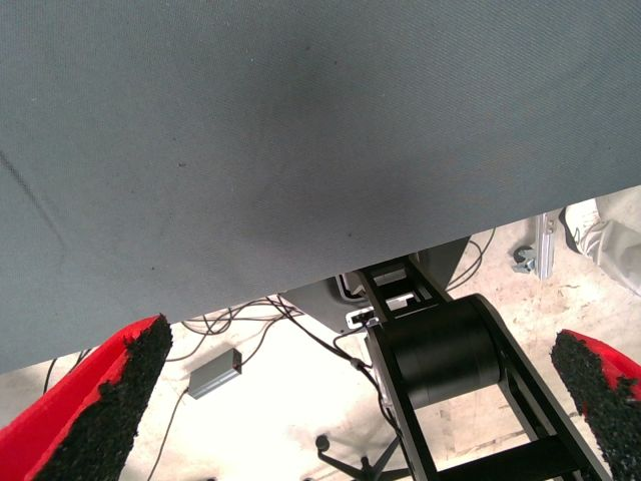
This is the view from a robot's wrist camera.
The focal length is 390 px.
the small grey box seen at 212,375 longest visible dimension (feet) ... 0.8
